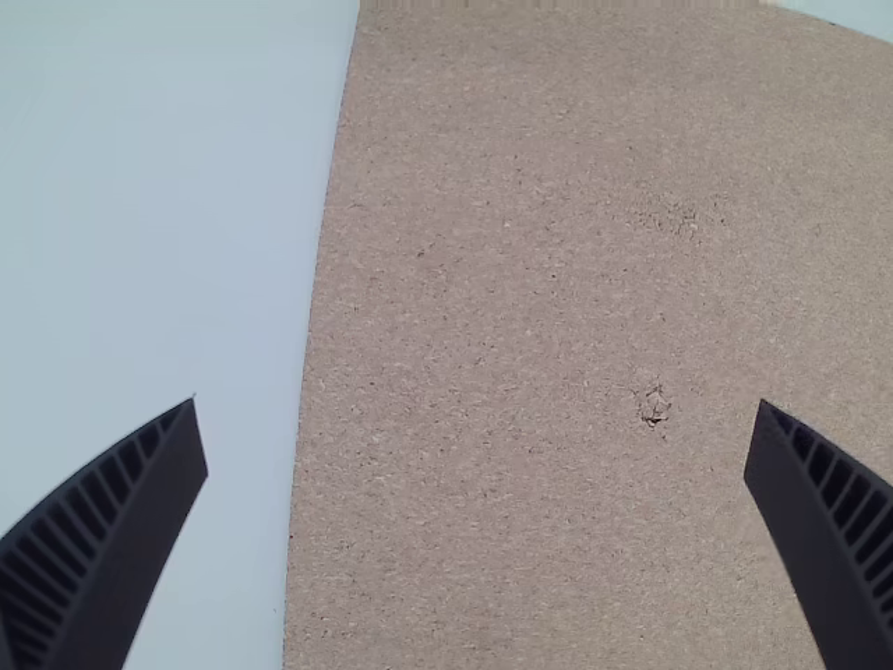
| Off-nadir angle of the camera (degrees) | 12 |
